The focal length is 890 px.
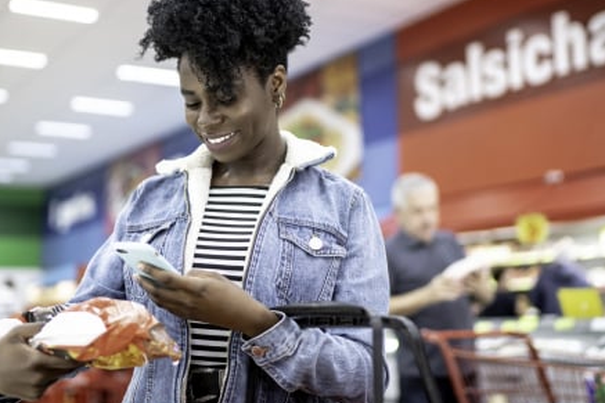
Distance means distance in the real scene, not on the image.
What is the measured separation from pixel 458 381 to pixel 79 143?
12660mm

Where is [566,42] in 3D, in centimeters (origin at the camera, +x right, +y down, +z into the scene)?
(223, -135, 759)

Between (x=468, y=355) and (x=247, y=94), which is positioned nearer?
(x=247, y=94)

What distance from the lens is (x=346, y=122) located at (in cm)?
1026

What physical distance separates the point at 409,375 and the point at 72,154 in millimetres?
13012

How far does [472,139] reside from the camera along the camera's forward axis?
855cm

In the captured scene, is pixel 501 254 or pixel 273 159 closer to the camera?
pixel 273 159

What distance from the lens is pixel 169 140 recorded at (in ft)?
47.7

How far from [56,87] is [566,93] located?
669 cm

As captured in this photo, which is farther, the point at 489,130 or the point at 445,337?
the point at 489,130

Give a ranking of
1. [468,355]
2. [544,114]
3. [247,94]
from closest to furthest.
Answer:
[247,94]
[468,355]
[544,114]

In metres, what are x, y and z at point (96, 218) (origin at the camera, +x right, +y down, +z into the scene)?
(-3.99, 0.32, 17.22)

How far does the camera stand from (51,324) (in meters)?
1.23

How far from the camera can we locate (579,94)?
294 inches

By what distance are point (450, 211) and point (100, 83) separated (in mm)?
5074

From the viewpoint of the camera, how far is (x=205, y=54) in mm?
1434

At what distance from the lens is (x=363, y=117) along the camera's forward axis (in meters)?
10.0

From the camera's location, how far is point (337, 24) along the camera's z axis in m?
9.43

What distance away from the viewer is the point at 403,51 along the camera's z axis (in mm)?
9532

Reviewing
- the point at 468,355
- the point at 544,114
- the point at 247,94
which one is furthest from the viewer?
the point at 544,114

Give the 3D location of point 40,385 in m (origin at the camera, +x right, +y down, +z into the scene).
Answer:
(-0.37, 0.26, 1.28)

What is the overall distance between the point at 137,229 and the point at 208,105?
0.98ft

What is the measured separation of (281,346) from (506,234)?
769 cm
